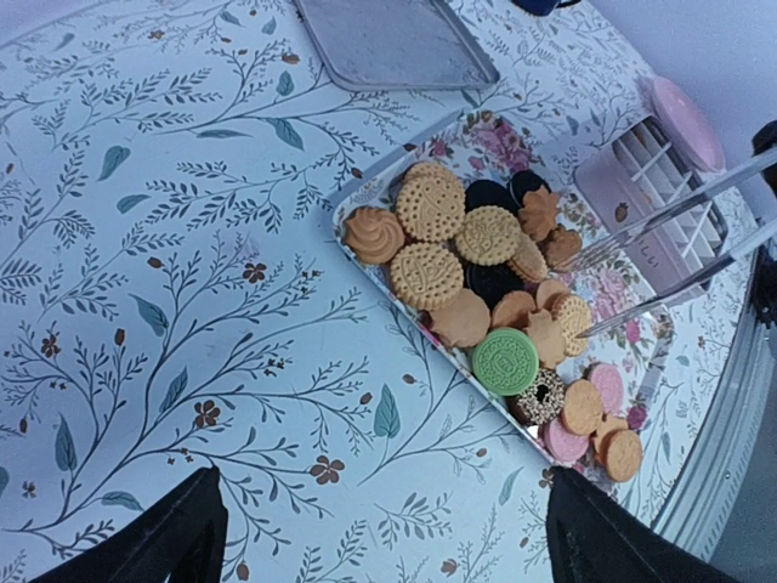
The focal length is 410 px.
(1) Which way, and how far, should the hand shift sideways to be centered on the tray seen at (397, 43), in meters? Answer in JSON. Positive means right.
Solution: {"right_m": 0.011}
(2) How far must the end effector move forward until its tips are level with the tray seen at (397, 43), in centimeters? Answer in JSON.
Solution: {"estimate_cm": 37.4}
